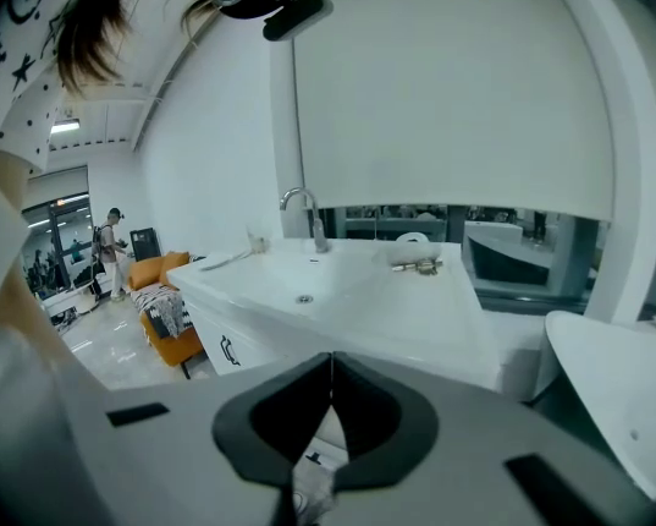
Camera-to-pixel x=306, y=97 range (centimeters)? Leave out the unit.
78.4

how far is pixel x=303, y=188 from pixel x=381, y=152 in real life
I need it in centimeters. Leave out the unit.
40.2

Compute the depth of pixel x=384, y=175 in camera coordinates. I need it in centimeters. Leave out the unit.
75.2

